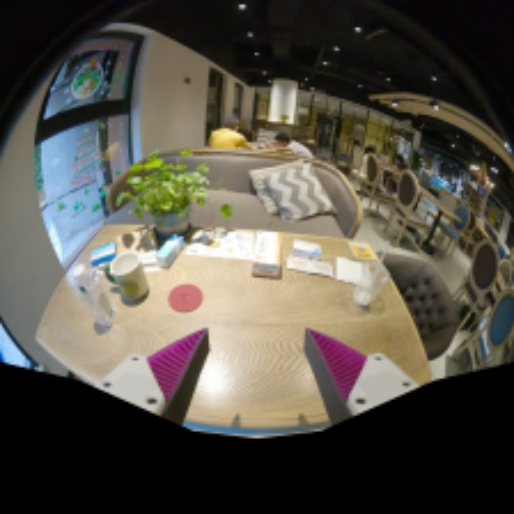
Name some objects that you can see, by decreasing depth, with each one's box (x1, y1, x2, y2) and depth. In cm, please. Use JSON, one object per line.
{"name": "gray sofa", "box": [106, 149, 363, 239], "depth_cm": 149.7}
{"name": "gray chevron pillow", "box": [250, 161, 303, 216], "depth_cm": 140.0}
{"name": "gray chevron pillow", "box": [264, 163, 335, 220], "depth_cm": 127.5}
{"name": "yellow card", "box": [349, 243, 376, 259], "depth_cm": 71.1}
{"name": "white paper", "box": [186, 232, 255, 259], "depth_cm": 66.2}
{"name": "tissue box", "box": [291, 239, 321, 259], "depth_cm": 63.3}
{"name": "white paper", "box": [287, 255, 333, 278], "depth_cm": 61.0}
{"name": "white paper", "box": [335, 257, 363, 285], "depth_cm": 60.4}
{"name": "tissue box", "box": [252, 232, 282, 278], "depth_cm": 57.0}
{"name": "tissue box", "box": [156, 239, 181, 268], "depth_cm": 54.1}
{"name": "green potted plant", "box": [117, 149, 232, 239], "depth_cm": 52.7}
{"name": "tissue box", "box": [92, 243, 117, 266], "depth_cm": 52.4}
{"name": "red round coaster", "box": [168, 285, 202, 312], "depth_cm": 46.6}
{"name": "clear glass cup", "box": [353, 262, 390, 307], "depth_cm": 44.1}
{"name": "white mug", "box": [106, 252, 149, 301], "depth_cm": 38.6}
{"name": "clear plastic bottle", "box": [71, 264, 117, 328], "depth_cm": 30.3}

